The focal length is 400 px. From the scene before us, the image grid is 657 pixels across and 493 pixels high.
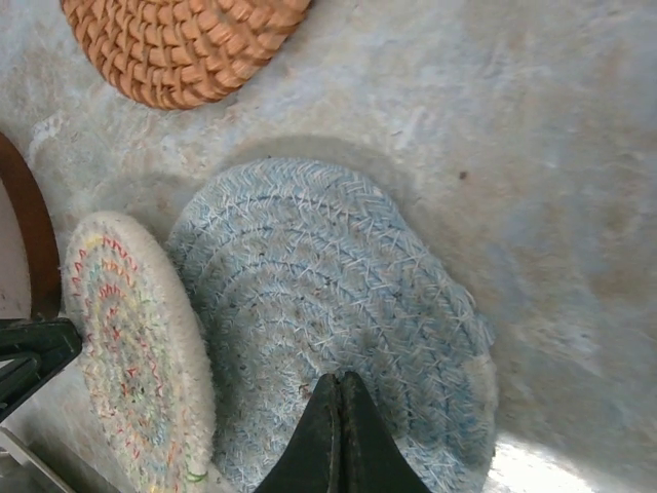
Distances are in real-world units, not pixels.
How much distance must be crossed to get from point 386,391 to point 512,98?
0.065 m

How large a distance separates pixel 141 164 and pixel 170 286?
4.5 centimetres

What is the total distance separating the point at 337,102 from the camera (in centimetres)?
8.8

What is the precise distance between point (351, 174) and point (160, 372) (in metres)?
0.085

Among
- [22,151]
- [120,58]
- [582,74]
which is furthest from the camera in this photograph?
[22,151]

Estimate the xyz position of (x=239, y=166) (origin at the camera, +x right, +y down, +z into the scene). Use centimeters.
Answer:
(-2.3, -2.0, 10.1)

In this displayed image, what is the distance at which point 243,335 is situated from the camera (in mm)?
109

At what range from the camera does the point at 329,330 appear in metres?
0.094

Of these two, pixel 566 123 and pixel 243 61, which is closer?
pixel 566 123

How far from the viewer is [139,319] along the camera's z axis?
4.89 inches

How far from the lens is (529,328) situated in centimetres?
7.6

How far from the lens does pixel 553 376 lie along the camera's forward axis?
0.246 ft

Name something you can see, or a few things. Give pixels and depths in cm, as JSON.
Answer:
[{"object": "blue woven coaster", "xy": [329, 308], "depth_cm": 9.3}, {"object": "orange wicker coaster", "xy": [180, 41], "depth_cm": 10.1}]

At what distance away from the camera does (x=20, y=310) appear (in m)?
0.177

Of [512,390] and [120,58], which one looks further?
[120,58]

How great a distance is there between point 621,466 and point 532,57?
0.075m

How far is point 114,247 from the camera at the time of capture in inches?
4.95

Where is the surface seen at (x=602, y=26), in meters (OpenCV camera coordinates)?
(0.042, -0.034, 0.062)
